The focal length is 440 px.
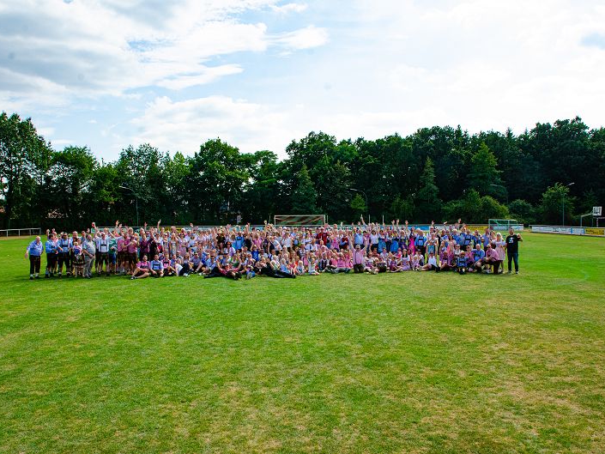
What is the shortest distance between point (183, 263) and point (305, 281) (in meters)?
4.72

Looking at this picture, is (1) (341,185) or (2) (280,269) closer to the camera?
(2) (280,269)

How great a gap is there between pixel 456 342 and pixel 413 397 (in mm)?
2463

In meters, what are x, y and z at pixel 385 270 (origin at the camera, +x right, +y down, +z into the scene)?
(3.17, 1.67, 16.65)

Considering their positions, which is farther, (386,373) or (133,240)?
(133,240)

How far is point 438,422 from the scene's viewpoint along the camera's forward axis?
186 inches

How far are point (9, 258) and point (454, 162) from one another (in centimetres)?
5900

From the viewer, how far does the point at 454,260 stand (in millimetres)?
16608

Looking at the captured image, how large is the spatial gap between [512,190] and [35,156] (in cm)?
6712

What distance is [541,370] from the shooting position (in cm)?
619

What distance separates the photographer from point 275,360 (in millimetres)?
6668

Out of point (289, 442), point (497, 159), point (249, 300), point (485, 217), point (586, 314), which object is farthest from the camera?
point (497, 159)

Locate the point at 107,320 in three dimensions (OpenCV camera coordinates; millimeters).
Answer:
(-4035, 1939, 9163)

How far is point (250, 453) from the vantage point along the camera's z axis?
4.21m

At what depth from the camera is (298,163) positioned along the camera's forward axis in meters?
64.7

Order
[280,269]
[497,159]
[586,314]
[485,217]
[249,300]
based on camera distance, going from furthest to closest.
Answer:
[497,159] > [485,217] > [280,269] > [249,300] > [586,314]

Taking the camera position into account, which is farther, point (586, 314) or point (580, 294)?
point (580, 294)

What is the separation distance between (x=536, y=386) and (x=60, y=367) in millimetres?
6652

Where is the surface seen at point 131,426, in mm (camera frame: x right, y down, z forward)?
(-1828, 2141, 4731)

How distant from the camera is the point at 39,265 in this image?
1559cm

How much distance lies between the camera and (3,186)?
169ft

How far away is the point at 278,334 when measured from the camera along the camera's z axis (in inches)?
314

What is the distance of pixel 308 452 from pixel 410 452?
975 millimetres
